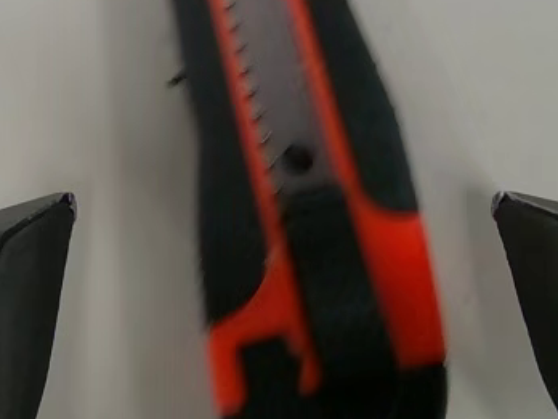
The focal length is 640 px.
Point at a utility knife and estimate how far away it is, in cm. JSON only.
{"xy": [292, 198], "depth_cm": 9.5}
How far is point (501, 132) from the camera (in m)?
0.110
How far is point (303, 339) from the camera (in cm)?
8.9
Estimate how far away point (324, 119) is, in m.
0.099
